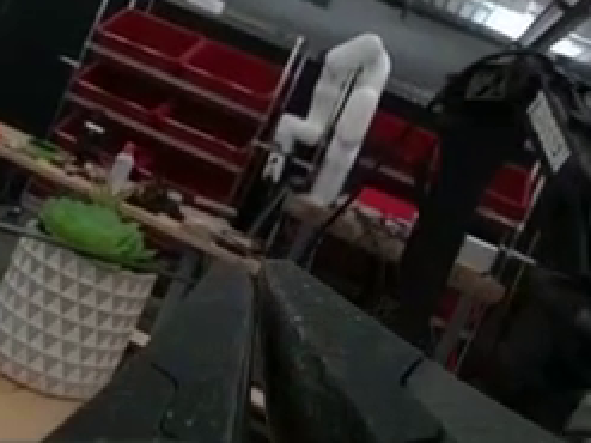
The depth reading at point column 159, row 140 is 3.6 m.
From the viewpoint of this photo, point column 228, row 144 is 3.6 m away.
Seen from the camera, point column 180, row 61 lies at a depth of 3.7 m.
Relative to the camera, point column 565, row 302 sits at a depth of 0.5 m.
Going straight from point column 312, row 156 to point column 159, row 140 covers 1.2 m.
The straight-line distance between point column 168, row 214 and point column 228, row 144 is 0.8 m.
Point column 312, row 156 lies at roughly 2.6 m from the camera.
